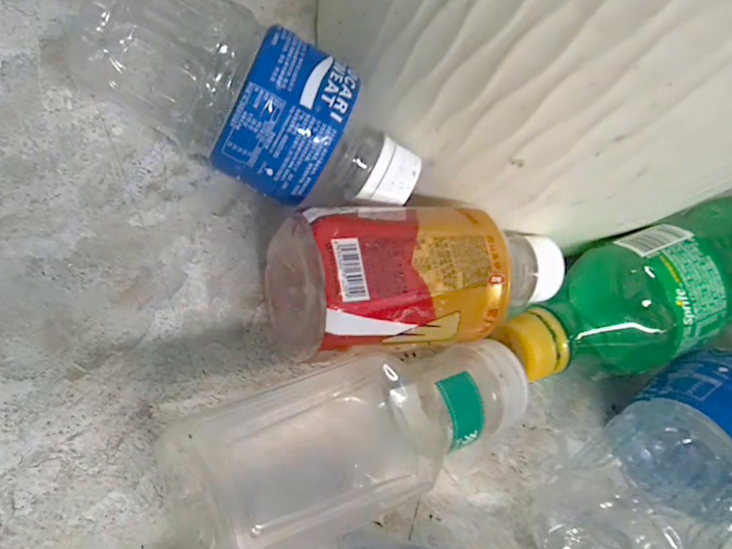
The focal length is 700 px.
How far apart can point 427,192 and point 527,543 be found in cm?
16.4

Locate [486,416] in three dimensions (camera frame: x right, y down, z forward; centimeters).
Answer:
(4.8, 5.9, 31.9)

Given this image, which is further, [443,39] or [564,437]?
[564,437]

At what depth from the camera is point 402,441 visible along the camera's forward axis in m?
0.27

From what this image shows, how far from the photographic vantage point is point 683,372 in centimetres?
36.5

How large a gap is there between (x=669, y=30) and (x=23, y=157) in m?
0.25

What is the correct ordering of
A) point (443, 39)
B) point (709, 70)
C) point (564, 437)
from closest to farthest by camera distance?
point (709, 70)
point (443, 39)
point (564, 437)

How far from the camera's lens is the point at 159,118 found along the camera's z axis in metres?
0.34

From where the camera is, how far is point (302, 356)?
303mm

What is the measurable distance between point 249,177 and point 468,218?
97 mm

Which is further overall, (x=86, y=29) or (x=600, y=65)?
(x=86, y=29)

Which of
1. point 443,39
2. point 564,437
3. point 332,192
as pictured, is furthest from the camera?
point 564,437

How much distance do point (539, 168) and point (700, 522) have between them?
15.0cm

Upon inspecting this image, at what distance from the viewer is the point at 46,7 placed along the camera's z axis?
329 millimetres

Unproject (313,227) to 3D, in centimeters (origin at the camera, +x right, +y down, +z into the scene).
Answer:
(-2.4, -1.7, 28.8)

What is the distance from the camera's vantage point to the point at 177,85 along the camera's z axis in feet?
0.96

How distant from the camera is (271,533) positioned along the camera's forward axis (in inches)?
9.53

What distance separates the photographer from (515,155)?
317mm

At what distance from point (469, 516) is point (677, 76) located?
7.58 inches

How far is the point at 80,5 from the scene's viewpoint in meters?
0.34

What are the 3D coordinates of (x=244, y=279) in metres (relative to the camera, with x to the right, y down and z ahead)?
(-0.060, 0.003, 0.329)

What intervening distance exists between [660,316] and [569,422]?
0.221 feet
